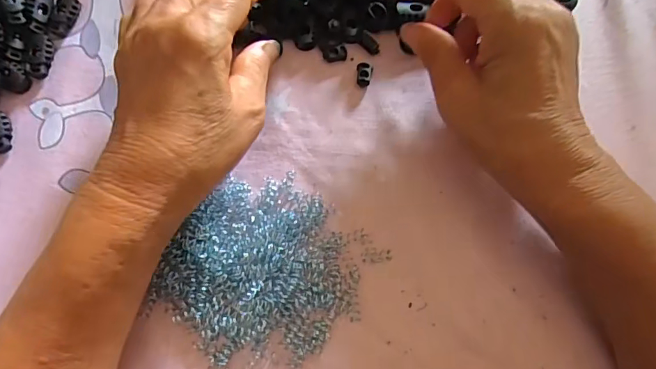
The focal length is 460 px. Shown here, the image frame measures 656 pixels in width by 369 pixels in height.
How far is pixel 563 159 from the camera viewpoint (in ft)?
0.718

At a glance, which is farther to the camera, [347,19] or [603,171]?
[347,19]

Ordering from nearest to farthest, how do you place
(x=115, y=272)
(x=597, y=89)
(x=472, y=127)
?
(x=115, y=272), (x=472, y=127), (x=597, y=89)

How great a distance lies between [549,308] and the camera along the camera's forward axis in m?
0.265

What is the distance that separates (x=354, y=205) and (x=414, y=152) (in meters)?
0.051

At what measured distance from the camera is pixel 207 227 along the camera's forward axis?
26.9 centimetres

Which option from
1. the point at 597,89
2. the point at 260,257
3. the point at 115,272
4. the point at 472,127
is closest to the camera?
the point at 115,272

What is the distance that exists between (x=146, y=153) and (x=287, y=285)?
0.107 m

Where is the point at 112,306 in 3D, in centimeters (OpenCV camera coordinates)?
(-10.2, 5.8, 21.7)

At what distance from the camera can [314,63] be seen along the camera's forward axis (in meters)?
0.306

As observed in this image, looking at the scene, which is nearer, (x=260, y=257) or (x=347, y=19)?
(x=260, y=257)

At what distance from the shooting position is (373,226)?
27.7 centimetres

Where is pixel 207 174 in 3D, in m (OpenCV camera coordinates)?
(-0.060, -0.005, 0.228)

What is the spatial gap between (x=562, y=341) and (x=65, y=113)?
1.097ft

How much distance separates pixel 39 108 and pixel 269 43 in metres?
0.158

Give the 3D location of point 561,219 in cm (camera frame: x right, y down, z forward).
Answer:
(11.5, 1.7, 22.7)

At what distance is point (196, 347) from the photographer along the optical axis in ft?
0.856

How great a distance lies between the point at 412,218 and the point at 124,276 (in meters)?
0.163

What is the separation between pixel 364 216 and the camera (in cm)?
27.9

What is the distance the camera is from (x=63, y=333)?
20.5 centimetres

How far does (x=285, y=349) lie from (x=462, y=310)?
0.105 metres

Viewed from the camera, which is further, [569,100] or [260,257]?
[260,257]

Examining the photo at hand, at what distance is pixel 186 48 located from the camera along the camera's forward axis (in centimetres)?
21.7
